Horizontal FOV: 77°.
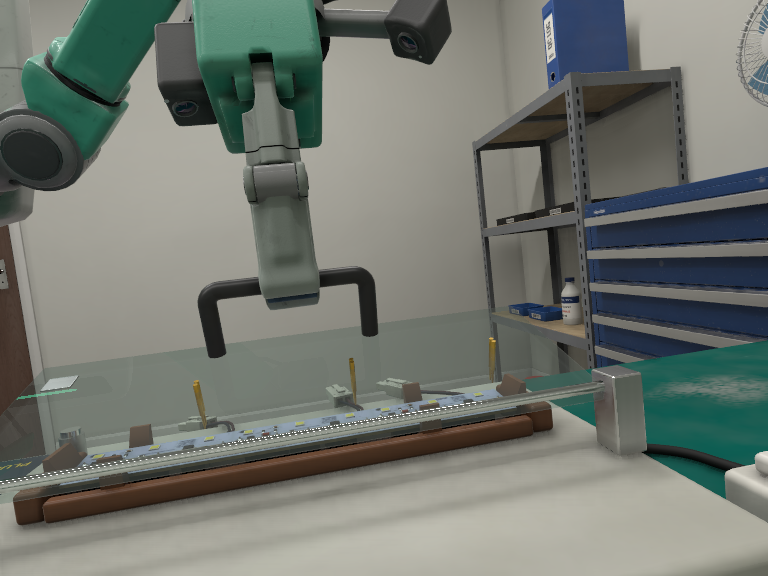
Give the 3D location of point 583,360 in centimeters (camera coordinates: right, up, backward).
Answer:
(99.4, -36.1, -239.5)

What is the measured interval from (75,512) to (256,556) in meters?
0.082

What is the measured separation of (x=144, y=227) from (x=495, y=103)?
2.099 metres

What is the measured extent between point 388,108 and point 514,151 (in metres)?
0.787

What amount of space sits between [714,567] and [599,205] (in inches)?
54.82

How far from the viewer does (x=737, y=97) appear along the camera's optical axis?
1.415 metres

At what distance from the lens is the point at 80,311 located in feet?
8.277

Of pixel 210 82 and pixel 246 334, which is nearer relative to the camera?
pixel 210 82

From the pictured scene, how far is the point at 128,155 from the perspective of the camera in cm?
252.4

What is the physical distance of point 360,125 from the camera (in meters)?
2.717

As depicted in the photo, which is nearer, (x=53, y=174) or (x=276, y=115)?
(x=276, y=115)

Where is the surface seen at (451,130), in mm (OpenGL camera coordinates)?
(394, 919, -2806)

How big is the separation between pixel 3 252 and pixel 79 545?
295.3 cm

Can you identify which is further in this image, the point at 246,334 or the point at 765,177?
the point at 246,334

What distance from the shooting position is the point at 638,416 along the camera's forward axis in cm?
17.7

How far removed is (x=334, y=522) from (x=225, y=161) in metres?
2.703

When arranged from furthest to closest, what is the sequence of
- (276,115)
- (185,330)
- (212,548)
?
(185,330) → (276,115) → (212,548)

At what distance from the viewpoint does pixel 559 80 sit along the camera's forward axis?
5.571 feet

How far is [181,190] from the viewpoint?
257.6 centimetres

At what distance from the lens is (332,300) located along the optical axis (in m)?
2.740

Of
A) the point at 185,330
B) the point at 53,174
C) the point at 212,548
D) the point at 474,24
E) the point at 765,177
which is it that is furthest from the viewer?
the point at 474,24

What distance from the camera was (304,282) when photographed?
0.643 feet

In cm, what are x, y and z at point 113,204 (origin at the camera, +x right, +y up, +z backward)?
(-142.0, 43.8, -252.4)
